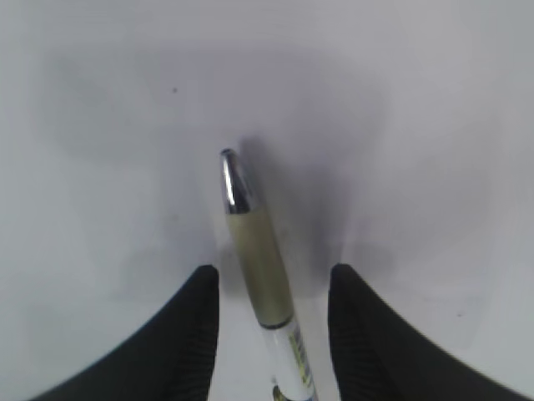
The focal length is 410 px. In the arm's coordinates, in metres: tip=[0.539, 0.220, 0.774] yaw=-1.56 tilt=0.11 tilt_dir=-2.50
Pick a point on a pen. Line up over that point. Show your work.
Pen: at (250, 242)
Spot straight below the gripper: (275, 295)
Gap right in the picture ≈ -0.007 m
Gap up in the picture ≈ 0.020 m
Picture right, in the arm's axes = (cos(yaw), sin(yaw)) = (cos(-1.56), sin(-1.56)) = (0.011, -1.000)
Picture up, in the arm's axes = (-sin(yaw), cos(yaw)) = (1.000, 0.011)
Move = gap right × picture right + gap up × picture up = -0.007 × (0.011, -1.000) + 0.020 × (1.000, 0.011) = (0.020, 0.007) m
Goal = tip + move = (0.539, 0.220) + (0.020, 0.007) = (0.559, 0.227) m
Length of the move = √(0.020² + 0.007²) = 0.021 m
Lined up before the move (within 0.02 m)? 0.021 ≥ 0.02, so no
